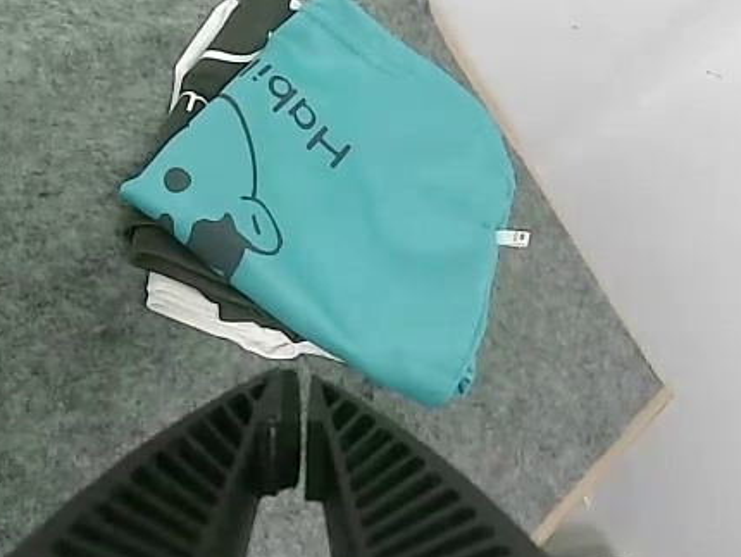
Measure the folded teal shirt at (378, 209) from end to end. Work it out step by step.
True span ≈ 13.9 cm
Edges: (225, 90), (488, 296)
Span in pixels = √((488 − 225)² + (296 − 90)²) = 334 px
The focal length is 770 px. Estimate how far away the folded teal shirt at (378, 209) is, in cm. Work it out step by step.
Distance from the camera = focal length × true span / span in pixels = 770 × 13.9 / 334 = 32.0 cm
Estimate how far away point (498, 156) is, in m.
0.363
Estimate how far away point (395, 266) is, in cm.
31.7
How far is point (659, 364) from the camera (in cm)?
53.5
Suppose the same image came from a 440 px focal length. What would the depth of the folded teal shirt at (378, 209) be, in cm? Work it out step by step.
Distance from the camera = focal length × true span / span in pixels = 440 × 13.9 / 334 = 18.3 cm
